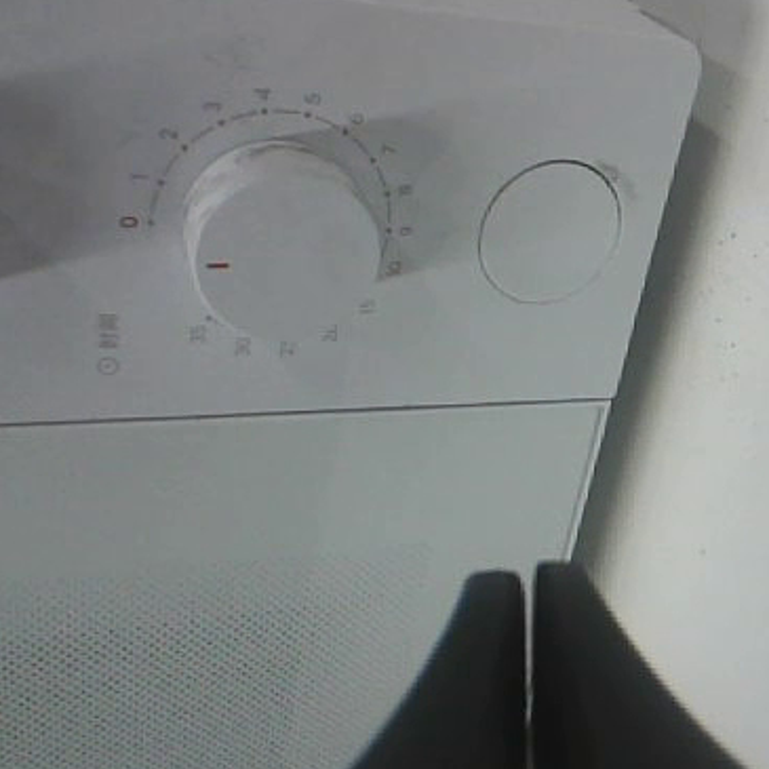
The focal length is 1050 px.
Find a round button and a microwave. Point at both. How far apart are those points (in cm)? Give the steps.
Round button: pixel (546, 232), depth ≈ 23.5 cm
Microwave: pixel (85, 538), depth ≈ 22.9 cm
Difference across the image ≈ 12.0 cm
Depth difference = 23.5 - 22.9 = 0.6 cm
Total distance = √(difference across the image² + depth difference²) = √(12.0² + 0.6²) = 12.0 cm
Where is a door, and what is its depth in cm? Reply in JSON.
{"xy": [148, 601], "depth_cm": 24.2}
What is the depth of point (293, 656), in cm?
26.5
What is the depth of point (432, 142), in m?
0.216
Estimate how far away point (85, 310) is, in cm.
20.5
